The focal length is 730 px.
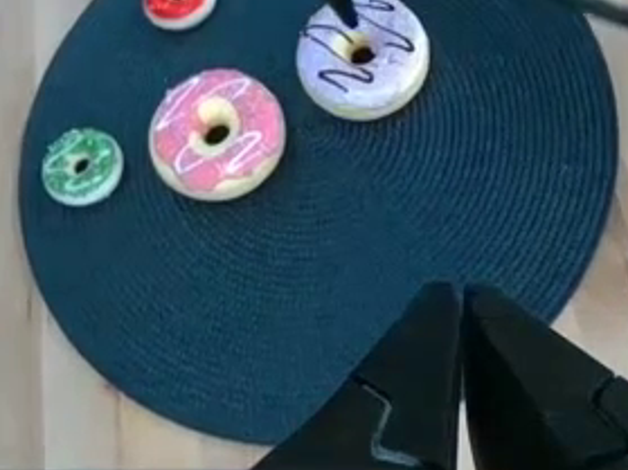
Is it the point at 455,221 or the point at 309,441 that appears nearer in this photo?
the point at 309,441

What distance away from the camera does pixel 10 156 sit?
1.666 feet

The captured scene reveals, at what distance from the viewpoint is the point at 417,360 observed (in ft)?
0.26

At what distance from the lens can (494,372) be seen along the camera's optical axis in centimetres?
8.2

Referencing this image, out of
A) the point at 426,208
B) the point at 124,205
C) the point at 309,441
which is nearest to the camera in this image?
the point at 309,441

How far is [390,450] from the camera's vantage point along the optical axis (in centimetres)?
6.1

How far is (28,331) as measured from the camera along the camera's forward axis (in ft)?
1.52

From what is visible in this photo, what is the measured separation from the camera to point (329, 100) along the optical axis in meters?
0.44

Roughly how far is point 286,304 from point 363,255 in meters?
0.05

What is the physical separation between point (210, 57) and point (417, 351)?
1.444ft

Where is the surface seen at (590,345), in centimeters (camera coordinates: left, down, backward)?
(-15.1, 6.0, -38.8)

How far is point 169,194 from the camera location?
46.9cm

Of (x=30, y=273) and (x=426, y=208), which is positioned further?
(x=30, y=273)

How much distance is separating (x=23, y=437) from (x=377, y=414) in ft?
1.39

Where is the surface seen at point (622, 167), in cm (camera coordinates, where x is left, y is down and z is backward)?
(-18.2, -4.0, -41.3)

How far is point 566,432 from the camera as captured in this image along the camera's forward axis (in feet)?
0.20

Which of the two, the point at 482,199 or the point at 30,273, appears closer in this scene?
the point at 482,199

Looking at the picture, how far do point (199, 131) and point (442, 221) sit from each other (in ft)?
0.52

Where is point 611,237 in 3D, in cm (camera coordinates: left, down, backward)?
(-17.0, 0.1, -40.3)

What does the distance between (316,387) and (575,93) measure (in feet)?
0.76

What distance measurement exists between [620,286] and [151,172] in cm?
29.2

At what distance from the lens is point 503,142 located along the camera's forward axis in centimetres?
43.1

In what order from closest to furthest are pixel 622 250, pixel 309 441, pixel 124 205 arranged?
1. pixel 309 441
2. pixel 622 250
3. pixel 124 205
